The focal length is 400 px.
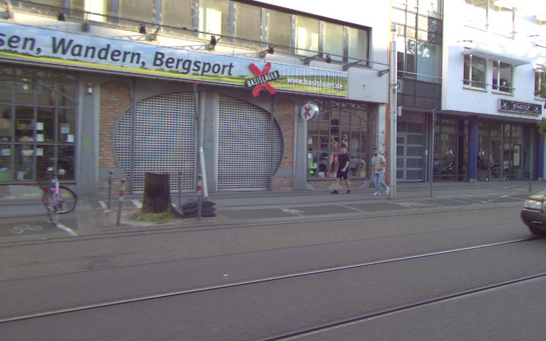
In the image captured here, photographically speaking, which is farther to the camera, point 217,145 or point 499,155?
point 499,155

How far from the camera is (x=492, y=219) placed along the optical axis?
31.0ft

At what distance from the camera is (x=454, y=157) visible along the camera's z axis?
2168 cm

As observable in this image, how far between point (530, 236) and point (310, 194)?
7241mm

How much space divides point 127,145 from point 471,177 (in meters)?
17.5

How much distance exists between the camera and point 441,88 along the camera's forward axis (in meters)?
19.3

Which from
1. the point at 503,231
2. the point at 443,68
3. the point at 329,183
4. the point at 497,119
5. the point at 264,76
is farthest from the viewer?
the point at 497,119

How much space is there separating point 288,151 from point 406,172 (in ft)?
25.9

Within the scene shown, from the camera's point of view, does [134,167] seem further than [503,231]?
Yes

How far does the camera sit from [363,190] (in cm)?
1496

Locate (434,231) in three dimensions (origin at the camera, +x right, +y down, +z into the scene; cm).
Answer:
(312, 114, 764)

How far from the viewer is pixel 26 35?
1114 centimetres

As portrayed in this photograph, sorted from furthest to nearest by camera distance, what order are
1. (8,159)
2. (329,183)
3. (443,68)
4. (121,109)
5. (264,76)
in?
(443,68) > (329,183) > (264,76) > (121,109) > (8,159)

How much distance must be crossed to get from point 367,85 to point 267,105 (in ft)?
15.0

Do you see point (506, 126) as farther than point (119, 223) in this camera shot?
Yes

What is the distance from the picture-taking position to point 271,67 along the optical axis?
14.5 m

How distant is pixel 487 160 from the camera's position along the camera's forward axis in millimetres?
23055

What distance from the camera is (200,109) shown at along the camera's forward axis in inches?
550

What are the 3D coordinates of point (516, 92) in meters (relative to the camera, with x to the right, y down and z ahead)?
(13.89, -4.26, 21.93)

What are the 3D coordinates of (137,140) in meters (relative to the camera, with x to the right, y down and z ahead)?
(-4.40, -0.97, 13.34)

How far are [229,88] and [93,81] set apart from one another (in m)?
4.40

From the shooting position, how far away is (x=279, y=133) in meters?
15.6

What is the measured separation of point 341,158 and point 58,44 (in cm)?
976
